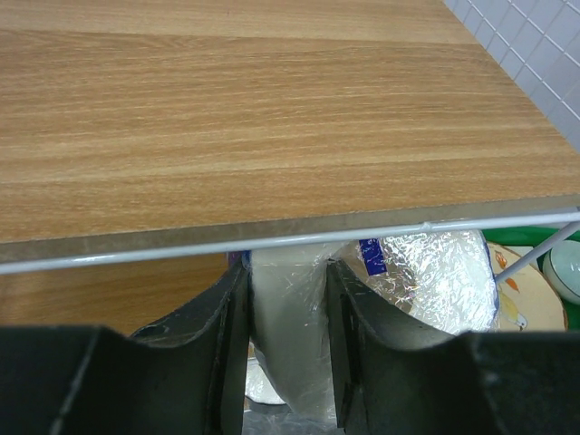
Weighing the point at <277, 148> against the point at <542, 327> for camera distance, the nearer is the point at <277, 148>.
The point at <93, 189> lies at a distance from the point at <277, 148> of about 2.1 in.
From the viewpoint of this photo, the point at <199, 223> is 3.7 in away.
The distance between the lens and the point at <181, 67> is 5.2 in.
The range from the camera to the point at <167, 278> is 10.0 in.
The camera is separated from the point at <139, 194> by 3.8 in.
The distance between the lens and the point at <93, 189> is 3.7 in.
